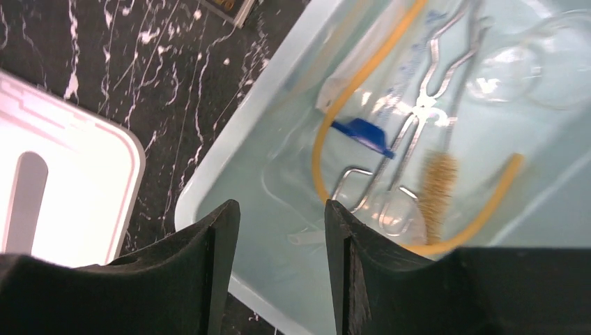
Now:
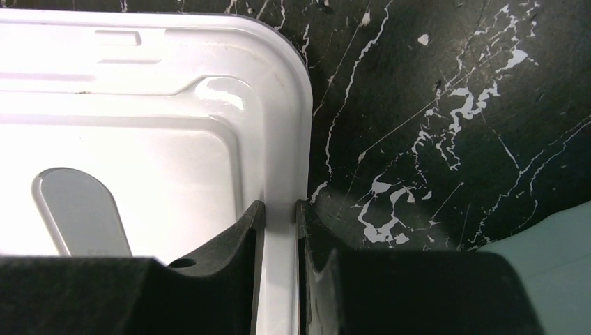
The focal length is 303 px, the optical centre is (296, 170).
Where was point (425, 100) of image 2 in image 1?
[235, 89]
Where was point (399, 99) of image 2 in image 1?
[224, 91]
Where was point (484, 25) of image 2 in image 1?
[248, 51]
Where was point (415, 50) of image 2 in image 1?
[224, 67]
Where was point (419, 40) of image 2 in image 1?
[225, 62]
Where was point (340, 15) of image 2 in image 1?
[187, 56]
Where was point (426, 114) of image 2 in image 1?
[238, 95]
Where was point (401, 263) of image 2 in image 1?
on the gripper
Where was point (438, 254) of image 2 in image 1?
on the gripper
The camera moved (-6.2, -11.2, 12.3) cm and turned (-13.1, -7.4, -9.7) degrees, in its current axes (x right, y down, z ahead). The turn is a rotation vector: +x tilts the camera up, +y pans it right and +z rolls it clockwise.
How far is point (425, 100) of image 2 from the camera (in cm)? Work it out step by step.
In image 1: (235, 89)
Lens distortion: small
Without the rotation = (235, 89) rotated by (13.1, 7.4, 9.7) degrees = (293, 4)
Disparity in x = 293 - 425 = -132 px
Pixels from centre = 293 - 296 = -3 px
Depth = (focal length * move right - pixels from centre * move ahead) / disparity = (303 * (-6.2) - (-3) * 12.3) / (-132) = (-1878.6 - (-36.9)) / (-132) = -1841.7 / (-132) = 14.0 cm
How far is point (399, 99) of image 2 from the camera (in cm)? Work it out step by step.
In image 1: (224, 91)
Lens distortion: small
Without the rotation = (224, 91) rotated by (13.1, 7.4, 9.7) degrees = (281, 5)
Disparity in x = 281 - 399 = -118 px
Pixels from centre = 281 - 296 = -15 px
Depth = (focal length * move right - pixels from centre * move ahead) / disparity = (303 * (-6.2) - (-15) * 12.3) / (-118) = (-1878.6 - (-184.5)) / (-118) = -1694.1 / (-118) = 14.4 cm
